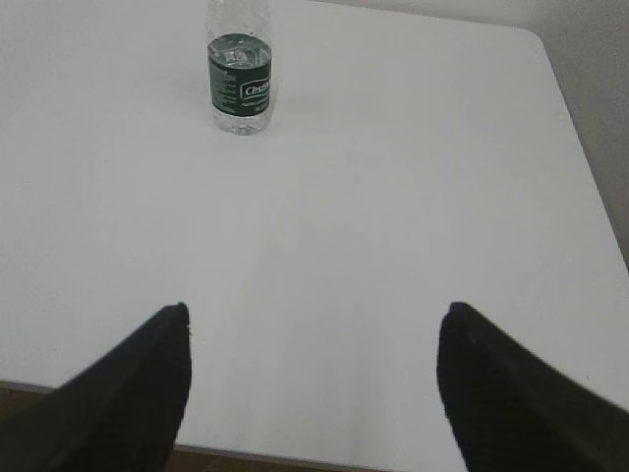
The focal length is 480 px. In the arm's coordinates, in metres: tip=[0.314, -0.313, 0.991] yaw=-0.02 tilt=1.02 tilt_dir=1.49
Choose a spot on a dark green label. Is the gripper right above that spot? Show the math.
Dark green label: pixel (241, 90)
Spot straight below the gripper: (270, 457)
Error right in the image ≈ -0.038 m
Error up in the image ≈ 0.305 m
Image right, in the arm's axes = (cos(yaw), sin(yaw)) = (cos(-0.02), sin(-0.02)) = (1.000, -0.020)
Image up, in the arm's axes = (-sin(yaw), cos(yaw)) = (0.020, 1.000)
Move = error right · image right + error up · image up = -0.038 · (1.000, -0.020) + 0.305 · (0.020, 1.000) = (-0.032, 0.306) m
Target = tip + move = (0.314, -0.313) + (-0.032, 0.306) = (0.282, -0.007) m
Distance to move = √((-0.032)² + 0.306²) = 0.308 m
Lined up (within 0.02 m)? 0.308 ≥ 0.02, so no
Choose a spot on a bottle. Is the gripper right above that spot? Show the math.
Bottle: pixel (239, 24)
Spot straight below the gripper: (270, 457)
Error right in the image ≈ -0.042 m
Error up in the image ≈ 0.325 m
Image right, in the arm's axes = (cos(yaw), sin(yaw)) = (cos(-0.02), sin(-0.02)) = (1.000, -0.020)
Image up, in the arm's axes = (-sin(yaw), cos(yaw)) = (0.020, 1.000)
Move = error right · image right + error up · image up = -0.042 · (1.000, -0.020) + 0.325 · (0.020, 1.000) = (-0.036, 0.326) m
Target = tip + move = (0.314, -0.313) + (-0.036, 0.326) = (0.278, 0.013) m
Distance to move = √((-0.036)² + 0.326²) = 0.328 m
Lined up (within 0.02 m)? 0.328 ≥ 0.02, so no
